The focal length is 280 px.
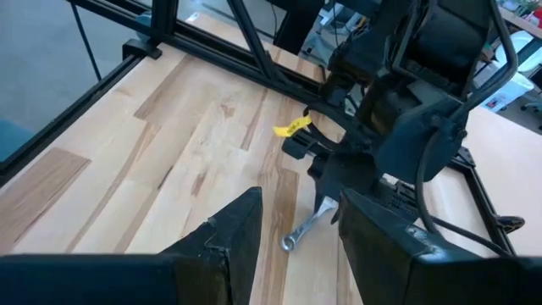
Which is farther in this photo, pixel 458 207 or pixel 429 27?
pixel 458 207

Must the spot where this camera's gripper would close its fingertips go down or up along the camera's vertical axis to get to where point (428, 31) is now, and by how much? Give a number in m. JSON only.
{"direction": "up", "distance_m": 0.126}

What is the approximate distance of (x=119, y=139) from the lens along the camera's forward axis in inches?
14.19

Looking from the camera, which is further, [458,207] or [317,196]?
[458,207]

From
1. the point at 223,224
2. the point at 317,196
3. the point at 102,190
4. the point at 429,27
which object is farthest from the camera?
the point at 317,196

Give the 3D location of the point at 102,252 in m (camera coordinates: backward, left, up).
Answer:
(-0.272, 0.172, -0.099)

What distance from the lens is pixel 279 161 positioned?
0.44 metres

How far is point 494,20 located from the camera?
0.24 m

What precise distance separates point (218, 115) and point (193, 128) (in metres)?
0.06

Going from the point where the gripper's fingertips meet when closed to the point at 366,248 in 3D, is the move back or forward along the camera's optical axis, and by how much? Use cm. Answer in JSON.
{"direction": "back", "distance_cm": 3.2}

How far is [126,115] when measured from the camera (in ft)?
1.28

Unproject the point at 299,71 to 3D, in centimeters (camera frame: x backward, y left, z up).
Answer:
(-64.4, -5.9, 19.4)

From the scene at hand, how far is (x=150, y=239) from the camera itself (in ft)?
0.97

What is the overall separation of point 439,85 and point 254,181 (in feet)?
0.84

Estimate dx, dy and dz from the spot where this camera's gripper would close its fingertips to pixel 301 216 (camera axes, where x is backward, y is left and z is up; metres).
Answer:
(-0.280, -0.027, -0.070)

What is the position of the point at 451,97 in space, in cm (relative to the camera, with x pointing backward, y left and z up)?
(-19.8, -13.0, 4.2)

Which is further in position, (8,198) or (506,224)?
(506,224)

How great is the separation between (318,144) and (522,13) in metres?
2.65

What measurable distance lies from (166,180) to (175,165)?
0.03m

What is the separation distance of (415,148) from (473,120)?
2.954 feet

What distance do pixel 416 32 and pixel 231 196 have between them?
278 mm

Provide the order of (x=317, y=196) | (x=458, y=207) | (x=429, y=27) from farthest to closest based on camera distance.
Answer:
(x=458, y=207) → (x=317, y=196) → (x=429, y=27)

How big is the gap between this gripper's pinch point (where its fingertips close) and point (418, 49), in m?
0.21

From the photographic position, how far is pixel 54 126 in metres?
0.34

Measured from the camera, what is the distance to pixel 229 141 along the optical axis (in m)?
0.43

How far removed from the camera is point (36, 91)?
1.28 metres

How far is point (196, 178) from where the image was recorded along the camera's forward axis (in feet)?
1.20
